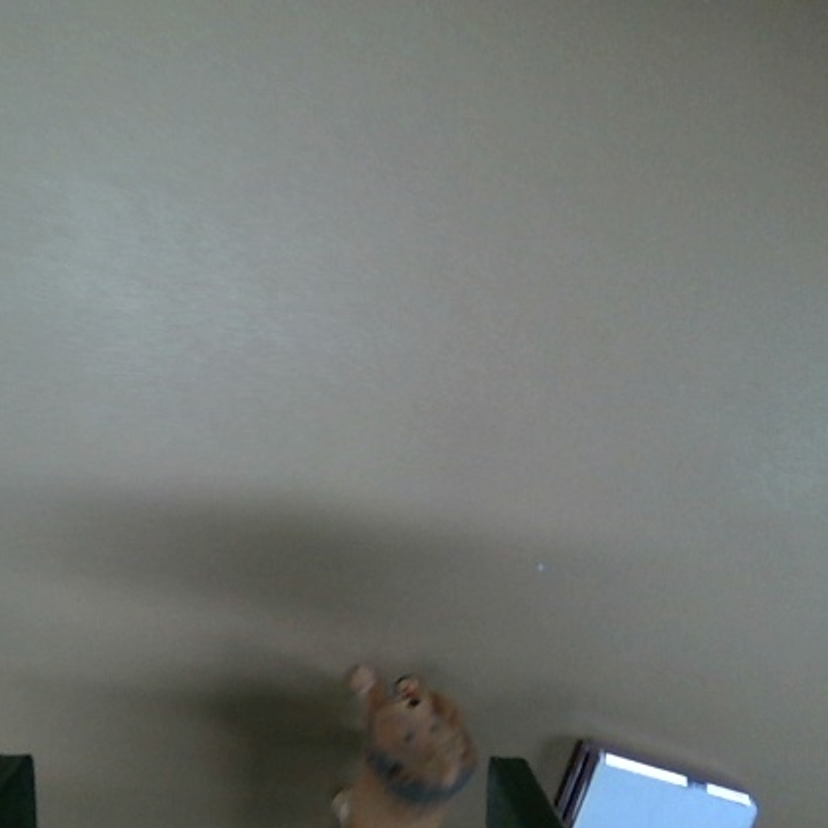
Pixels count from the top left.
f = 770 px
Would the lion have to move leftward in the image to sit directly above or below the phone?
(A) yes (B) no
B
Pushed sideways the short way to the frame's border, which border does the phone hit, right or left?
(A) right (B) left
A
